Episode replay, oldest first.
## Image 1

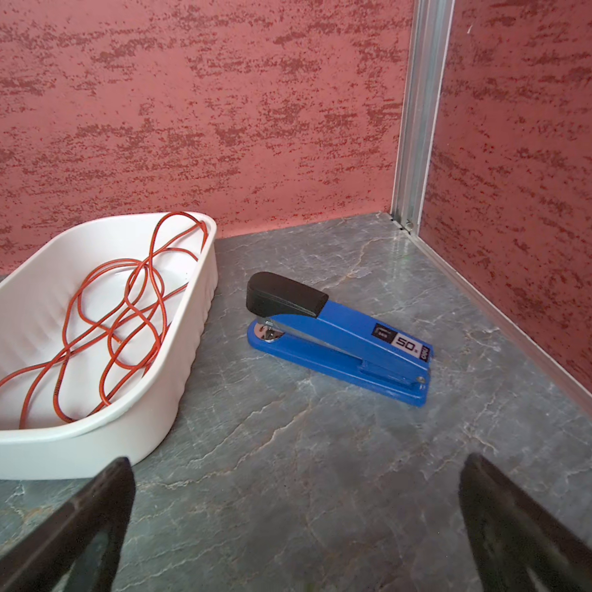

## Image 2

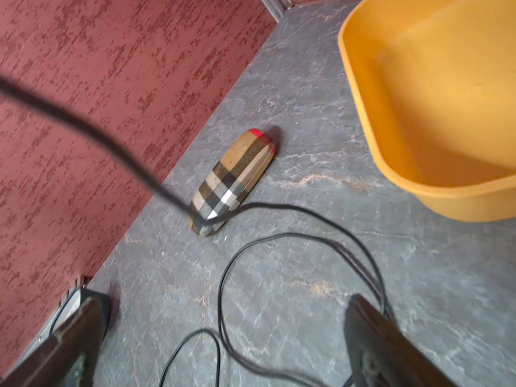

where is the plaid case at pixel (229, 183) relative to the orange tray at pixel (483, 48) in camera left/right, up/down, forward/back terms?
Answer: 22.6 cm left; 12.6 cm down; 11.7 cm forward
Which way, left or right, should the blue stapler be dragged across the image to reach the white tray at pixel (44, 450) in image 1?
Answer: Left
